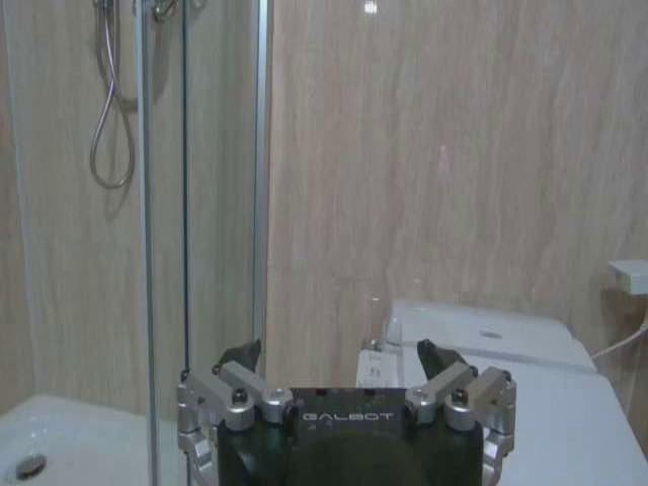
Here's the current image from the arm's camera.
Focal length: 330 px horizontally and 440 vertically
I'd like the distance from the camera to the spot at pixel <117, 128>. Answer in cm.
In camera coordinates, the spot at pixel <117, 128> has a depth of 101.5 cm.
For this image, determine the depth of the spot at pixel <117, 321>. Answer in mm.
Relative to the camera, the spot at pixel <117, 321> sits at a depth of 1089 mm.
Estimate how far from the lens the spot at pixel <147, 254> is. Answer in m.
The camera is separated from the spot at pixel <147, 254> by 0.485 m.
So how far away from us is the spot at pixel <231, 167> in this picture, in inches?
The spot at pixel <231, 167> appears at a camera distance of 31.7 in.
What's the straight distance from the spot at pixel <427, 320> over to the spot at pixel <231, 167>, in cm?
The distance of the spot at pixel <427, 320> from the spot at pixel <231, 167> is about 54.3 cm.
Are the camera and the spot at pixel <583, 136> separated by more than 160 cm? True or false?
false
